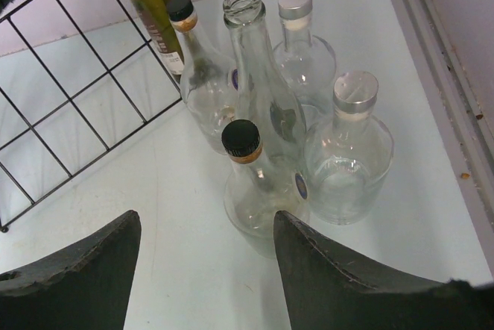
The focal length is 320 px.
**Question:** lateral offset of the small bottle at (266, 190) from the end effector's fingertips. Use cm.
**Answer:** right: 5.5

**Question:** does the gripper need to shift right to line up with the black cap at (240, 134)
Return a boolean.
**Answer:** True

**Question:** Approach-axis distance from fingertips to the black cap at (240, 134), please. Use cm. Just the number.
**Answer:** 9.4

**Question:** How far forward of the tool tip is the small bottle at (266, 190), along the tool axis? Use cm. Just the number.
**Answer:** 9.5

